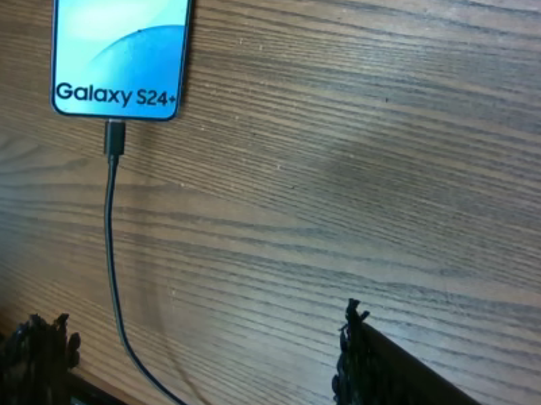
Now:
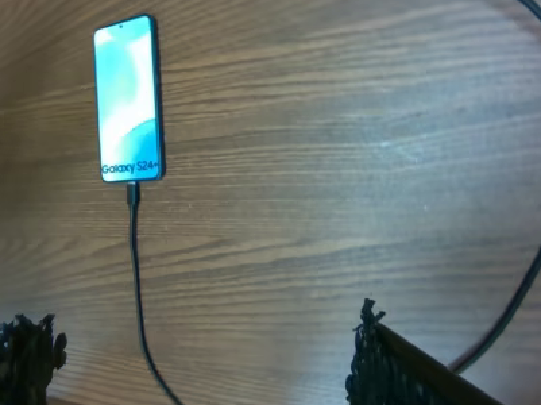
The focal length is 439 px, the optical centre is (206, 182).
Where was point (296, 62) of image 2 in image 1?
out of view
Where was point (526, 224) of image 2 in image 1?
out of view
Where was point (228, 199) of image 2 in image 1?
[345, 176]
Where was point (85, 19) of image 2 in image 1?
out of view
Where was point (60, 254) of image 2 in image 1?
[59, 172]
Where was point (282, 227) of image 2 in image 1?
[423, 243]
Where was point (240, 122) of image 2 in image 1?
[407, 60]
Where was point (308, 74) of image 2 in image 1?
out of view
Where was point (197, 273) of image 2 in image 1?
[264, 260]
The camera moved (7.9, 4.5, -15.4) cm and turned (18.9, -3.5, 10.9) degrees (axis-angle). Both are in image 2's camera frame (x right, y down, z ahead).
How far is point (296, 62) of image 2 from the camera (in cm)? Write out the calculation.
In image 1: out of view, so can't triangulate
Depth ~ 35.5 cm
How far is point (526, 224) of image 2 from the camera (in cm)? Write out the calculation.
In image 1: out of view, so can't triangulate
Depth ~ 28.2 cm
